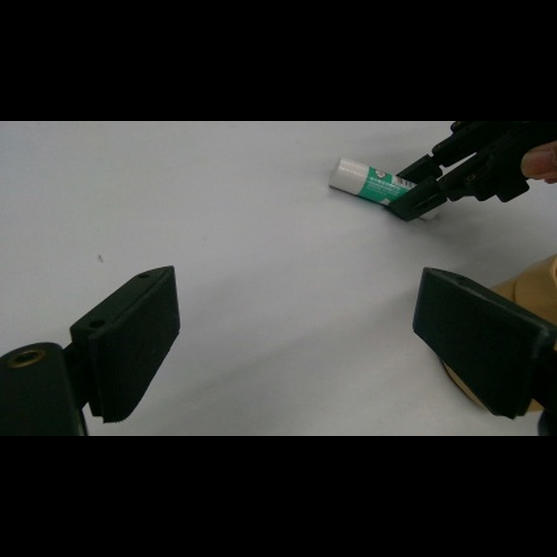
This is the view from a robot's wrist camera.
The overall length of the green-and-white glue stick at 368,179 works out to 61 mm.
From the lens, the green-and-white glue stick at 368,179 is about 236 mm away.
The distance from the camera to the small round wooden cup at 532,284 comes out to 140 mm.
